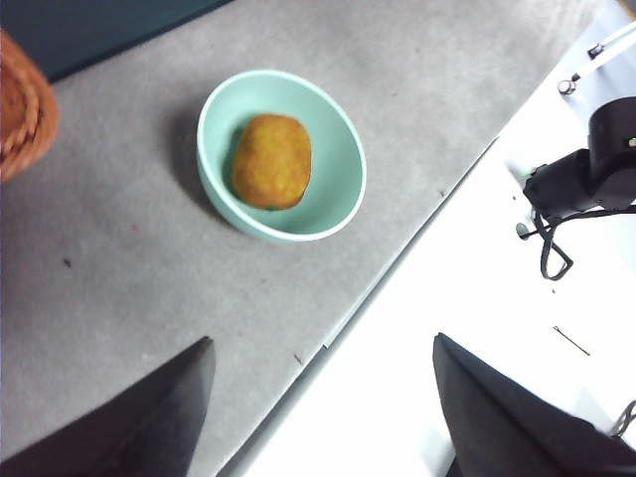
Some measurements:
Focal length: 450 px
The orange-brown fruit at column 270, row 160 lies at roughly 303 mm from the camera.
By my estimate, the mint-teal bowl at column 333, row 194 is 335 mm from the camera.
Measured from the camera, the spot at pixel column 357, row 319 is 353 mm away.
